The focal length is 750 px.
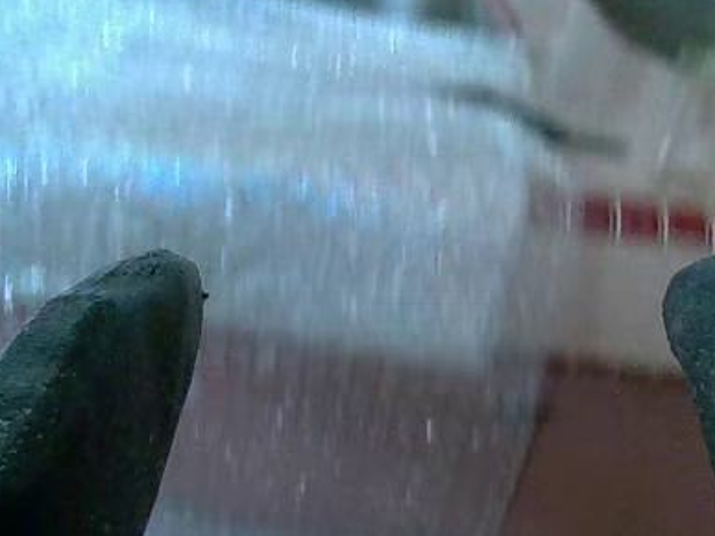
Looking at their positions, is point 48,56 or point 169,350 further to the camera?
point 48,56

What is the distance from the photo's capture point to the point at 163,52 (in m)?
0.318

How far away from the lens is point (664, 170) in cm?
32.2

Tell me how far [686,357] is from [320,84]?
243 mm

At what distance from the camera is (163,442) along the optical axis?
0.296 ft

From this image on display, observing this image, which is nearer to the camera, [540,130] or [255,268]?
[255,268]

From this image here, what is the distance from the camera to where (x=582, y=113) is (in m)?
0.368

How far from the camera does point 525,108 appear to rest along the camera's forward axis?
13.15 inches

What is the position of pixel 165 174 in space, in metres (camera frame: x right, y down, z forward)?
(-0.068, -0.033, 0.261)

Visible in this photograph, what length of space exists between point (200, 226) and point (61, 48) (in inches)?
4.53

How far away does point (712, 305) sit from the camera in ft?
0.298

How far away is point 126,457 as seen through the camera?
7.7 cm

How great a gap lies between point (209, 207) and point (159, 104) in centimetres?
5.4

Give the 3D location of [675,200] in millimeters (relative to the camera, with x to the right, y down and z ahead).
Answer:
(131, -28, 301)

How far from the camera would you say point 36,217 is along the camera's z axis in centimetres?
26.0

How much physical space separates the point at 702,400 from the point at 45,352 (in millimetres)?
77

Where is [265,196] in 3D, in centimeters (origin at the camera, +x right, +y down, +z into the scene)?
(-3.3, -2.6, 26.2)

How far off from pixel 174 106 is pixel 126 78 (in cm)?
2.8

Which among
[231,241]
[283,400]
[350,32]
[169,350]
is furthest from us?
[350,32]

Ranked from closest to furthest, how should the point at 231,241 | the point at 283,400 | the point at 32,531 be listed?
the point at 32,531 → the point at 231,241 → the point at 283,400

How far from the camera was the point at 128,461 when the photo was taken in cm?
7.7

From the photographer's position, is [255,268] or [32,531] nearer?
[32,531]
